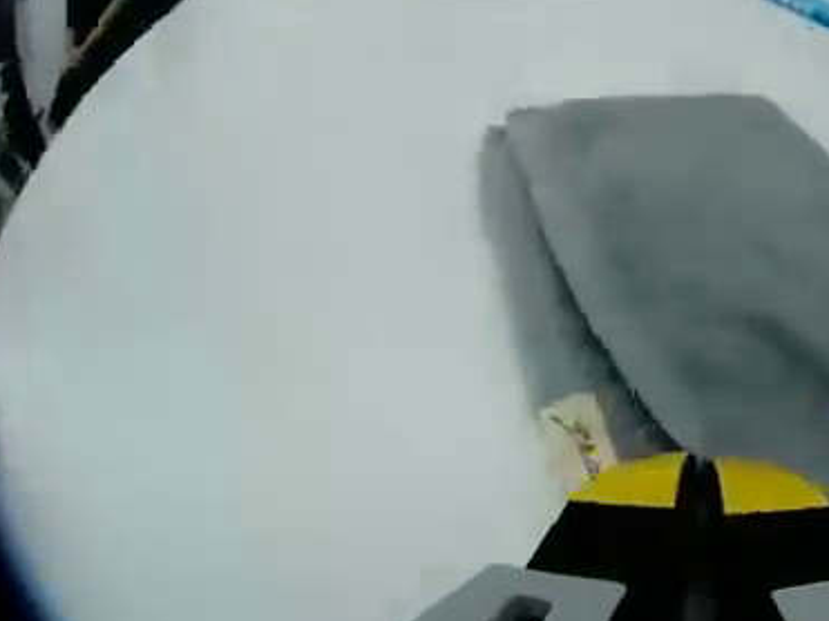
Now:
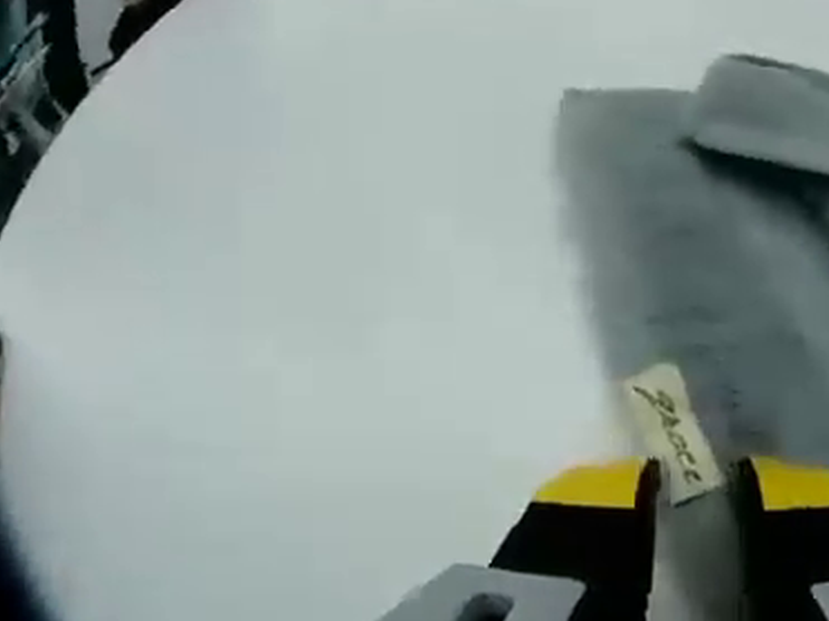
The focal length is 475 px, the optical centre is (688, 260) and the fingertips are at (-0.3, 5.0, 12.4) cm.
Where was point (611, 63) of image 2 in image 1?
[543, 83]
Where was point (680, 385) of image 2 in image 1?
[595, 412]
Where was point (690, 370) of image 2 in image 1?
[608, 396]
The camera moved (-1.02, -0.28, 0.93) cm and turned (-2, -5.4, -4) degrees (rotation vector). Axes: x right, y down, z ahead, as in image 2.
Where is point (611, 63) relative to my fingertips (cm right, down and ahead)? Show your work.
Match in image 1: (543, 83)
Lens distortion: too large to triangulate
Estimated depth ≈ 26.0 cm
Right of the camera ≈ -4.5 cm
Down from the camera ≈ -11.6 cm
Offset = (right, down, depth) - fingertips = (-4.5, -11.6, 26.0) - (-0.3, 5.0, 12.4) = (-4.2, -16.6, 13.6) cm
Is that point where the fingertips would close? no
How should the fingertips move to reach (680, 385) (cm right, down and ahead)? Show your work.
Match in image 1: (595, 412)
Lens distortion: too large to triangulate
Estimated depth ≈ 13.2 cm
Right of the camera = (x - centre x) · depth / focal length = (680 - 688) · 13.2 / 475 = -0.2 cm
Down from the camera = (y - centre y) · depth / focal length = (385 - 260) · 13.2 / 475 = 3.5 cm
Offset = (right, down, depth) - fingertips = (-0.2, 3.5, 13.2) - (-0.3, 5.0, 12.4) = (0.1, -1.5, 0.8) cm
Is that point where the fingertips would close? maybe
